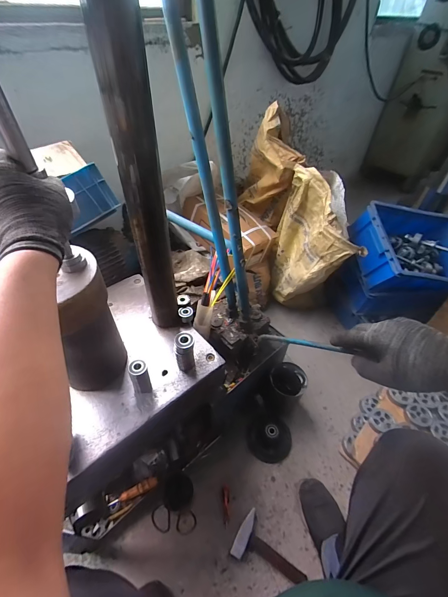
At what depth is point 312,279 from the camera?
3.444 ft

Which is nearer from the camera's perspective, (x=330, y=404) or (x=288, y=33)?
(x=330, y=404)

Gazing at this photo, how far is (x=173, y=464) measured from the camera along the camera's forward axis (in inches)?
33.58

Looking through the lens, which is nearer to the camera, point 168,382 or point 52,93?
point 168,382

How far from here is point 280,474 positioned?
87.7 cm

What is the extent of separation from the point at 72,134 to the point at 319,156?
159.9 cm

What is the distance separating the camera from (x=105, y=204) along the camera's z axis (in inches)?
28.70

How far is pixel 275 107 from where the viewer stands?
98.8 centimetres

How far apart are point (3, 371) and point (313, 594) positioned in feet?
1.510

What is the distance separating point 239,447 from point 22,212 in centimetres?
87.8

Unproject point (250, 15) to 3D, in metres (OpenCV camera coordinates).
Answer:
(0.093, -0.982, 0.976)

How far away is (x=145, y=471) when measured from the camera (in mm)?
796

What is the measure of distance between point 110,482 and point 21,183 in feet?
2.737

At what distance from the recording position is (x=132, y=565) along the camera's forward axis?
72.4 cm

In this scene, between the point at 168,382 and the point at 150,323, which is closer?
the point at 168,382

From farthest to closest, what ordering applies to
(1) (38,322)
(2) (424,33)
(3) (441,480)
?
(2) (424,33), (3) (441,480), (1) (38,322)

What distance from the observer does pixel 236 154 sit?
1.372 m

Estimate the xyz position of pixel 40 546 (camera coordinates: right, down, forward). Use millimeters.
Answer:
(-119, 160, 182)

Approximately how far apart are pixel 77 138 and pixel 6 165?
0.700m

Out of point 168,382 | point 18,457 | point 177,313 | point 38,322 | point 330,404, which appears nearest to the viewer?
point 18,457

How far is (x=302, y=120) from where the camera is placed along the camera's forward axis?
62.40 inches

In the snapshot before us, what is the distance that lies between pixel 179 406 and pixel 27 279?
73.3 cm

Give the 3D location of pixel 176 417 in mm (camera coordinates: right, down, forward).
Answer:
(-150, 376, 887)
